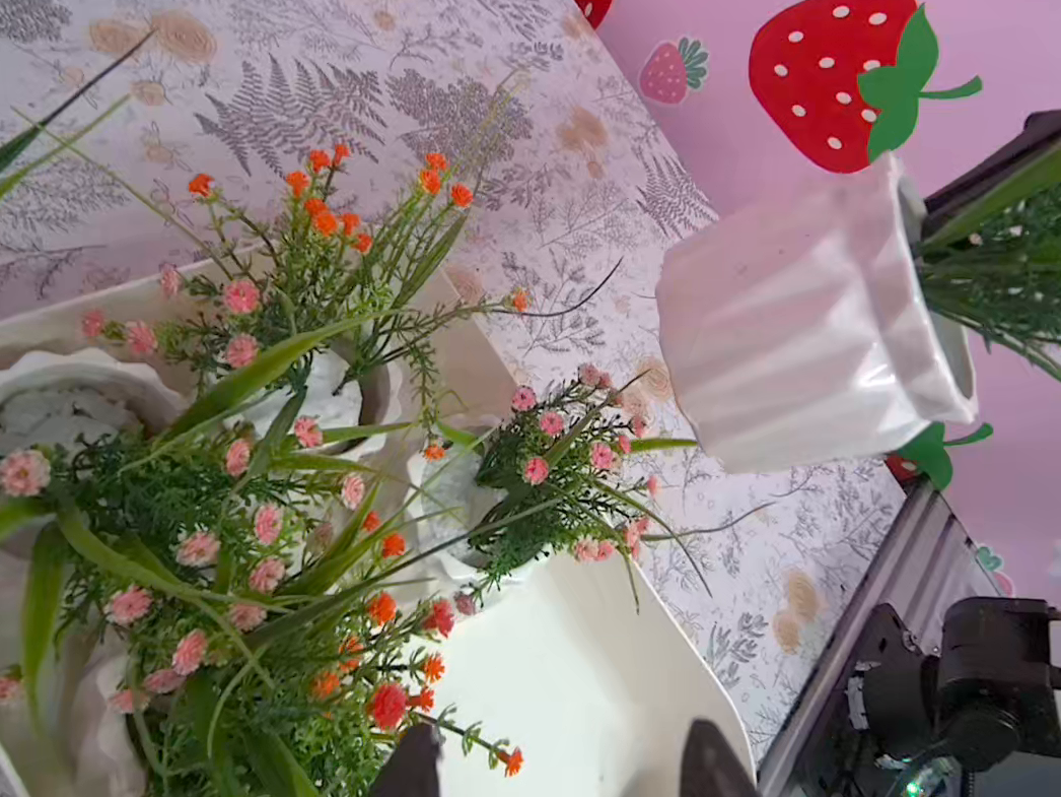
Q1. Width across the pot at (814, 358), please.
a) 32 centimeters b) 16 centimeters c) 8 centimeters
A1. c

